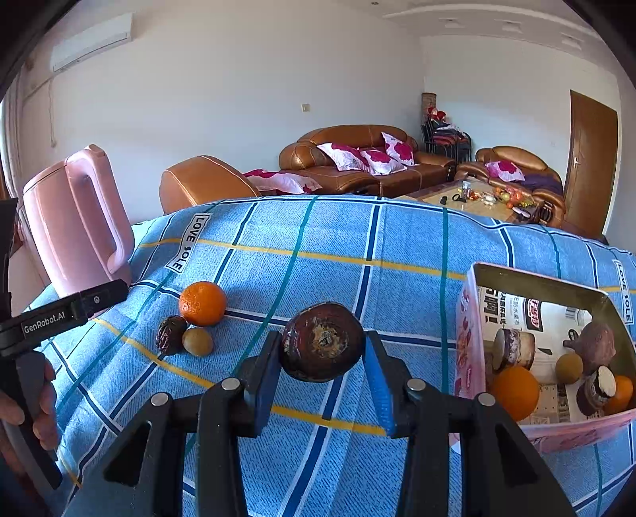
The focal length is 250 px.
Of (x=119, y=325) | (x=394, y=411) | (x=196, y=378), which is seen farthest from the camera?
(x=119, y=325)

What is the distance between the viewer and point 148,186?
5.386ft

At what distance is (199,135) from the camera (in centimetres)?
172.9

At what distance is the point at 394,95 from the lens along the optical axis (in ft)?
9.244

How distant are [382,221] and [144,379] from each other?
0.286m

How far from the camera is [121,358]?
0.170 m

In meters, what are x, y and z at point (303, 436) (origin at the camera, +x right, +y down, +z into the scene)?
(-0.011, 0.102, 0.129)

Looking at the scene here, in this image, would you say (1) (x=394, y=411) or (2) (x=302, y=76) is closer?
(1) (x=394, y=411)

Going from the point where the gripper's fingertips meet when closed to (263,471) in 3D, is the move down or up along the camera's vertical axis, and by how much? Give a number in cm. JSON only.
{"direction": "down", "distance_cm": 8.1}

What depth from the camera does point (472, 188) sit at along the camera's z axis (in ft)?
5.129

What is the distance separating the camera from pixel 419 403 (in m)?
0.064

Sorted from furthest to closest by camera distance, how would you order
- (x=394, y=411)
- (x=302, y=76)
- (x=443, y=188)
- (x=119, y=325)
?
(x=302, y=76)
(x=443, y=188)
(x=119, y=325)
(x=394, y=411)

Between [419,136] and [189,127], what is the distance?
3.521 meters

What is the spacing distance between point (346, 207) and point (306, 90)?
2661 millimetres

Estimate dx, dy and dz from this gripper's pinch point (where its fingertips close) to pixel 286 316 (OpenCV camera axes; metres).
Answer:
(-0.032, 0.002, 0.091)

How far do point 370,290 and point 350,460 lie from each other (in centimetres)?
15.5

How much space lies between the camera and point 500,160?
8.121ft

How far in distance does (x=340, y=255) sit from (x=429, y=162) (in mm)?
3177

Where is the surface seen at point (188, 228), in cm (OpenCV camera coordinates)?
(-19.0, -6.5, 31.1)

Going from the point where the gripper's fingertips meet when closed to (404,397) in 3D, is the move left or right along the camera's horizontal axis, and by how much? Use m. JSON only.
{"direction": "right", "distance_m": 0.026}

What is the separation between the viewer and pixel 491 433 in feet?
0.150

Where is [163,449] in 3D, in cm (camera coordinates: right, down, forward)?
(-4.3, 4.8, 4.3)

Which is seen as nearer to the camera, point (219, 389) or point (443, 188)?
point (219, 389)

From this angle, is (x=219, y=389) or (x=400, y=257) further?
(x=400, y=257)

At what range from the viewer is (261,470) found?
0.107 m

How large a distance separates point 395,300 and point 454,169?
346.6 cm

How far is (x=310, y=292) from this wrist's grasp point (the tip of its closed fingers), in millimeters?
110
